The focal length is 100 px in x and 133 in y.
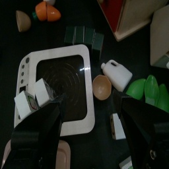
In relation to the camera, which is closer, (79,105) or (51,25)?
(79,105)

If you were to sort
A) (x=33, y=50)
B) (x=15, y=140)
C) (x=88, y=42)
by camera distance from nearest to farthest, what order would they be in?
(x=15, y=140), (x=88, y=42), (x=33, y=50)

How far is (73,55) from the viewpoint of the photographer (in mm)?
270

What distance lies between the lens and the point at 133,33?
31.3 cm

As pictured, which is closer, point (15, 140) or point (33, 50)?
point (15, 140)

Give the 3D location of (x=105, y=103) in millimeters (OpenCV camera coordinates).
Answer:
(54, 37, 268)

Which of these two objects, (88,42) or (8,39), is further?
(8,39)

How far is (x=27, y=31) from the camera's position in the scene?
1.191ft

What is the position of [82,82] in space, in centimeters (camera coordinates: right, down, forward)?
(-0.4, -0.4, 24.9)

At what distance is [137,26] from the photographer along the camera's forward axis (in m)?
0.301

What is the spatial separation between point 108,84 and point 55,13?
0.829 ft

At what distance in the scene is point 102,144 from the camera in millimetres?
245

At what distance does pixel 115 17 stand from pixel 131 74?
0.406ft

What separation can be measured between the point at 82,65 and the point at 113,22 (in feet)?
0.440

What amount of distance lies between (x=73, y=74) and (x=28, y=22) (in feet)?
0.765

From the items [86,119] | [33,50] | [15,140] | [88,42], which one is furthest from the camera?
[33,50]

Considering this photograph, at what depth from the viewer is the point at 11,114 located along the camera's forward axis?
287 millimetres

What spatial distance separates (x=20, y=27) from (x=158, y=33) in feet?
1.326

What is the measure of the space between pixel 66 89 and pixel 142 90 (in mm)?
185

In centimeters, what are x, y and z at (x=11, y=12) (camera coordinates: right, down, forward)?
(-28.2, -20.9, 39.7)

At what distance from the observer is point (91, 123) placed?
223 mm

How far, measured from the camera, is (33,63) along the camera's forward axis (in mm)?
276

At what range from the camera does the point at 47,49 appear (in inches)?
13.14
